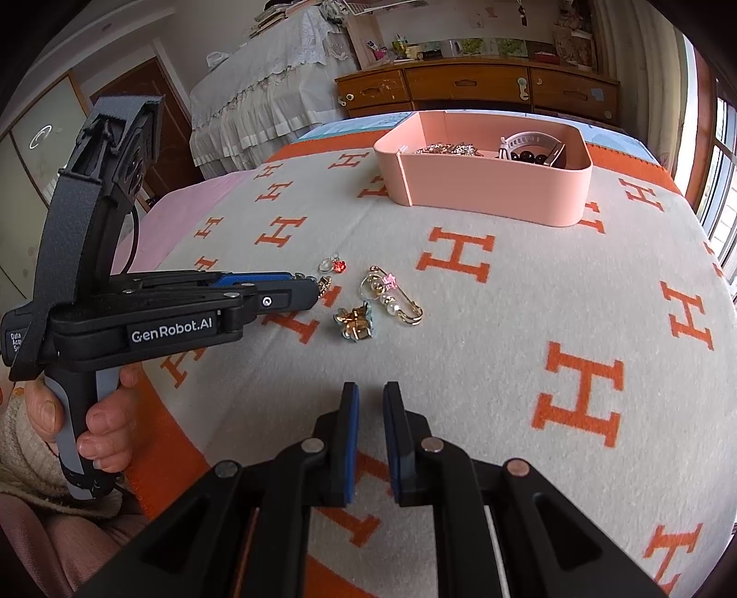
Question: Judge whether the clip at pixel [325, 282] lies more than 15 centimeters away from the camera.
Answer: yes

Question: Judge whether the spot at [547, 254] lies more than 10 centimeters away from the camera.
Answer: yes

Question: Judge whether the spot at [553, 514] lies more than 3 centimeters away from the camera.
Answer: yes

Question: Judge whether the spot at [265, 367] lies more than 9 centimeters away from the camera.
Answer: yes

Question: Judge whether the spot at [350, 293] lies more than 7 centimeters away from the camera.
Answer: yes

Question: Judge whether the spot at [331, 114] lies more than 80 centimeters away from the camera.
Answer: yes

